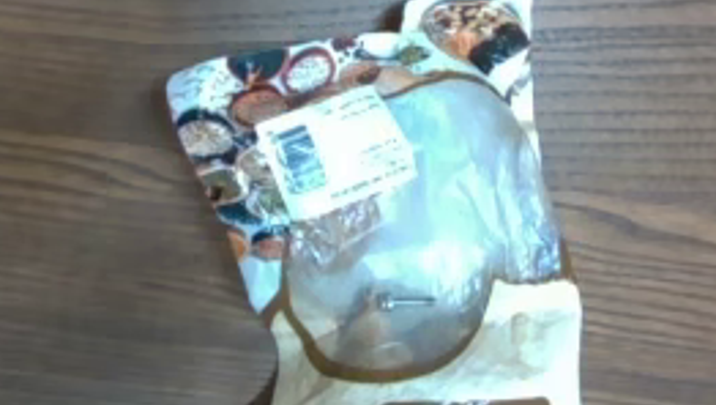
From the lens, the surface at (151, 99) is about 35.5 centimeters away.
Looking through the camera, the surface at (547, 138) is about 37.8 centimeters away.
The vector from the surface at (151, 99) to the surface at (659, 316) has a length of 23.3 centimeters.
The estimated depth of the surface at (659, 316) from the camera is 39.1 centimeters.
